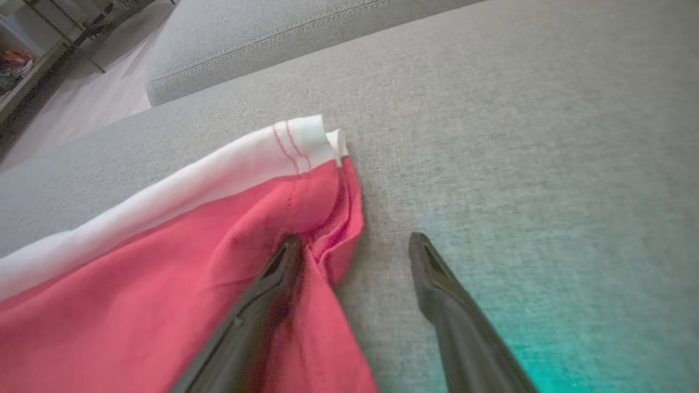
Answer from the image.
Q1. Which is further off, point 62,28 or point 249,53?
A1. point 62,28

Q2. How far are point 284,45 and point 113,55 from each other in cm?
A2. 263.1 cm

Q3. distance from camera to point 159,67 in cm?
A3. 39.7 cm

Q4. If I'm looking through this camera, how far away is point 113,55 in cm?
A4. 200.5 cm

